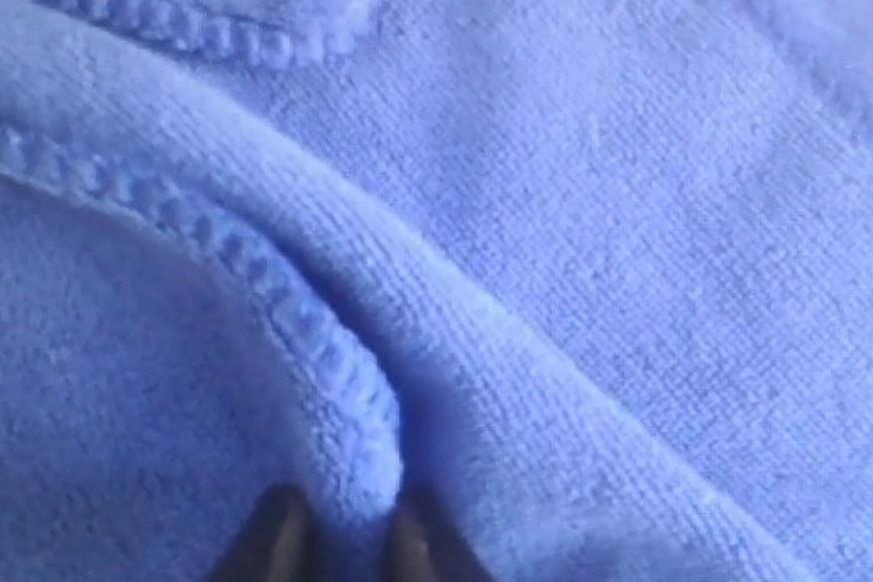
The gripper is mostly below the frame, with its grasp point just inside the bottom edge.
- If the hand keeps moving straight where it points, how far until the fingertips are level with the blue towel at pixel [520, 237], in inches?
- 0.6in
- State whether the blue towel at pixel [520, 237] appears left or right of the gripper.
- right
